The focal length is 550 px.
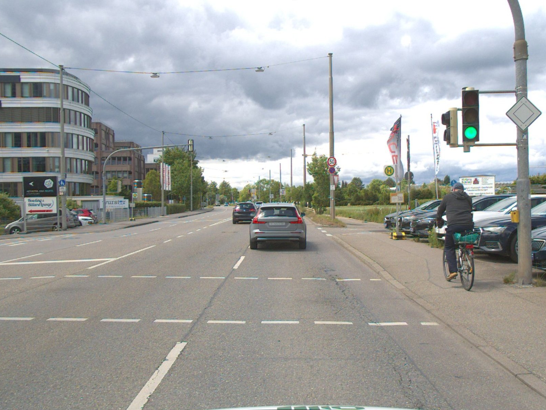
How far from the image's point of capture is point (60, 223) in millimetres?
36276

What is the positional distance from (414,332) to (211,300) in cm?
340

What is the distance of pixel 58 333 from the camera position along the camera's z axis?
664 centimetres

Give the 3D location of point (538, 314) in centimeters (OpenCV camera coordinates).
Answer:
(337, 133, 688)

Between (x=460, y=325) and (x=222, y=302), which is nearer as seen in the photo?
(x=460, y=325)

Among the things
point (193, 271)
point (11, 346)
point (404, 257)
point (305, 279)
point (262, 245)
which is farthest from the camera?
point (262, 245)

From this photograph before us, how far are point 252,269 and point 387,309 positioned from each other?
5408 mm

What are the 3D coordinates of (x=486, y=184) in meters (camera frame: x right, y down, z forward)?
(14.54, -1.35, 37.02)

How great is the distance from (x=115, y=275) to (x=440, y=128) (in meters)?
33.2

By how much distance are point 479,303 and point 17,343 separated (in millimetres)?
6066

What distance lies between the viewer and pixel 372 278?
11.5 meters

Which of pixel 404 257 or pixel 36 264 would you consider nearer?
pixel 404 257

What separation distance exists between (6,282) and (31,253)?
892cm

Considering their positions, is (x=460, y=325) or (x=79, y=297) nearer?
(x=460, y=325)

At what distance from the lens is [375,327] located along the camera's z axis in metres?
6.80

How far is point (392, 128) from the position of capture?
79.3 feet

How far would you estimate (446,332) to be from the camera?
21.8 ft

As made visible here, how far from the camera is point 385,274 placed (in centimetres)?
1160

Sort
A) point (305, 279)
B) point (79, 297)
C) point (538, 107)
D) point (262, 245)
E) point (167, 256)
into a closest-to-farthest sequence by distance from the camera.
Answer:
1. point (538, 107)
2. point (79, 297)
3. point (305, 279)
4. point (167, 256)
5. point (262, 245)

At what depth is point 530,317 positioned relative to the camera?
686 cm

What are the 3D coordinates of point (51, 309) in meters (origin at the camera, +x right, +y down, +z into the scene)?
(-3.24, 1.46, 8.17)

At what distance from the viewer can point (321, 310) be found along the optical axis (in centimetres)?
805

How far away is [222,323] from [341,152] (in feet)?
91.2
